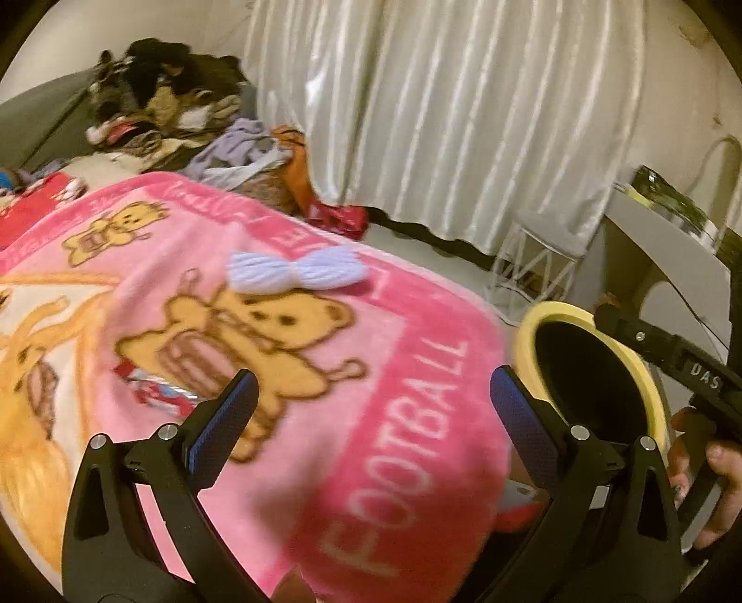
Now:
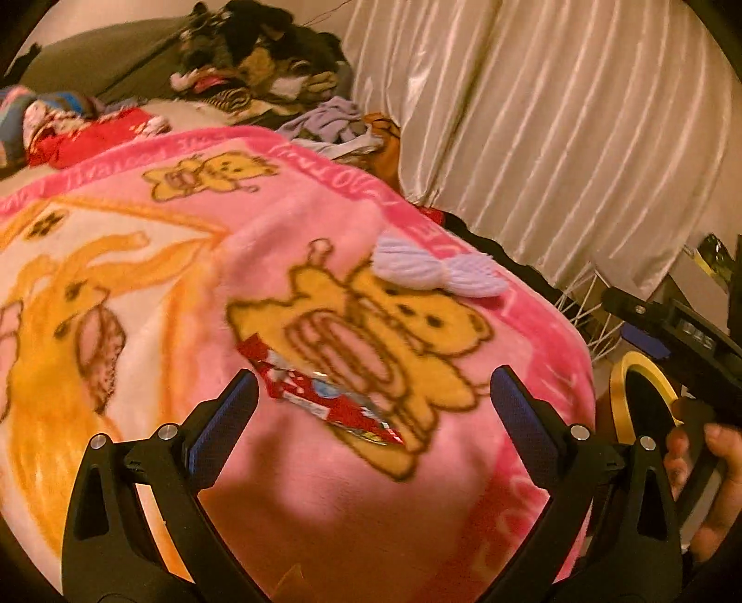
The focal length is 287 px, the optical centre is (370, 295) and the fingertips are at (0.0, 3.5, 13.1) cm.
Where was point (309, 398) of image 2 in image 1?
[162, 400]
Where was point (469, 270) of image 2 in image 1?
[325, 263]
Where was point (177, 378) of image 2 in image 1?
[87, 401]
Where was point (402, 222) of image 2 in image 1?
[266, 235]
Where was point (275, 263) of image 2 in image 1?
[154, 299]
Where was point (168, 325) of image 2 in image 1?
[78, 365]
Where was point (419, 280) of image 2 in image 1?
[267, 285]
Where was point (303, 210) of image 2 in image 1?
[180, 246]
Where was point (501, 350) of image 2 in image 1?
[362, 334]
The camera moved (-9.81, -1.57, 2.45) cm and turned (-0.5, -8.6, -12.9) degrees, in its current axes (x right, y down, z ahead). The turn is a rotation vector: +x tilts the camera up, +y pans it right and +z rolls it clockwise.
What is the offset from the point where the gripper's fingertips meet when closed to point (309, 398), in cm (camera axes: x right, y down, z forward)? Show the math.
In image 1: (162, 400)
Lens distortion: too large to triangulate
Depth by eye: about 14.3 cm
Right of the camera: about -3.3 cm
Down from the camera: about 5.5 cm
From the fingertips = (right, down, depth) - fingertips = (-3.3, 5.5, 14.3) - (0.0, 3.5, 13.1) = (-3.3, 2.0, 1.2) cm
Between the fingers? no
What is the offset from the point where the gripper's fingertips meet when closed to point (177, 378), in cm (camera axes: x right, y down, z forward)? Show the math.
In image 1: (87, 401)
Lens distortion: too large to triangulate
Depth by eye: about 13.0 cm
Right of the camera: about -10.9 cm
Down from the camera: about 4.7 cm
From the fingertips = (right, down, depth) - fingertips = (-10.9, 4.7, 13.0) - (0.0, 3.5, 13.1) = (-10.9, 1.2, -0.1) cm
Between the fingers? no
